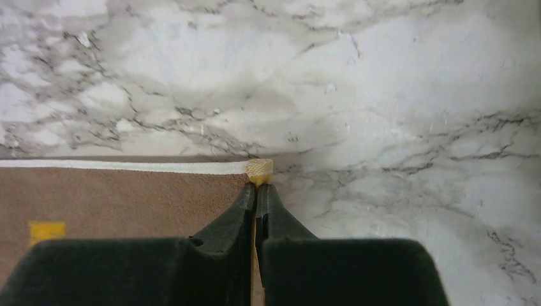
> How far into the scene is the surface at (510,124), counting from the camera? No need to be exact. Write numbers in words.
one hundred sixty-three millimetres
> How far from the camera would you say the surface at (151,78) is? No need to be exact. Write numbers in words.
two hundred four millimetres
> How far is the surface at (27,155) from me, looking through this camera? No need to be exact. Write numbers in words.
two hundred thirty-one millimetres
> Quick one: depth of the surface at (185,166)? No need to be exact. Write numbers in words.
two hundred three millimetres
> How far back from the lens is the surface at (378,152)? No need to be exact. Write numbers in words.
one hundred seventy-nine millimetres
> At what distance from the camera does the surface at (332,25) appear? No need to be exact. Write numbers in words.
one hundred seventy-seven millimetres
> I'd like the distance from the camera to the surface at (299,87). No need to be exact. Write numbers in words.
one hundred eighty-four millimetres
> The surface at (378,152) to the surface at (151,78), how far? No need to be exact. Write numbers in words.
one hundred sixty-nine millimetres
